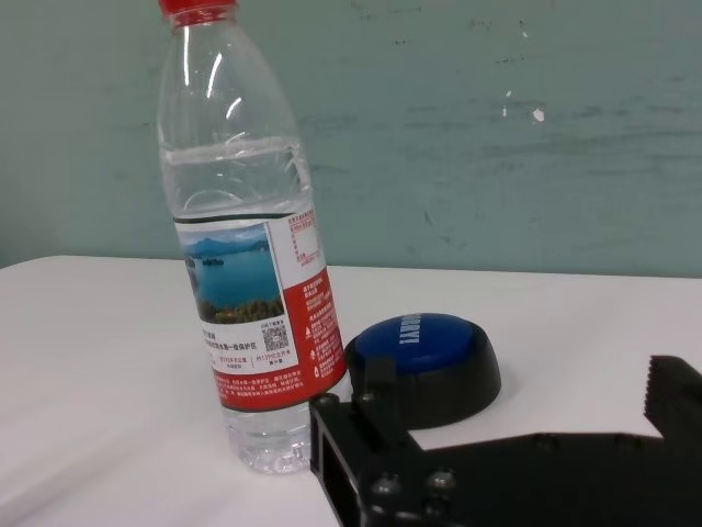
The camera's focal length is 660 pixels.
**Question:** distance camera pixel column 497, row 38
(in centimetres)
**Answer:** 49.7

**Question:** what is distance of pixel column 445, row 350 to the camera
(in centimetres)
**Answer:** 33.4

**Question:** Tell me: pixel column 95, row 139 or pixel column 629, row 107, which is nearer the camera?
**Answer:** pixel column 629, row 107

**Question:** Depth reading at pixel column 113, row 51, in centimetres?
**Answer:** 74.0

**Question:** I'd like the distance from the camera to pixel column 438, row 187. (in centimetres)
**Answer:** 56.6

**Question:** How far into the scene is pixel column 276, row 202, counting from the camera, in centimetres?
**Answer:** 27.8

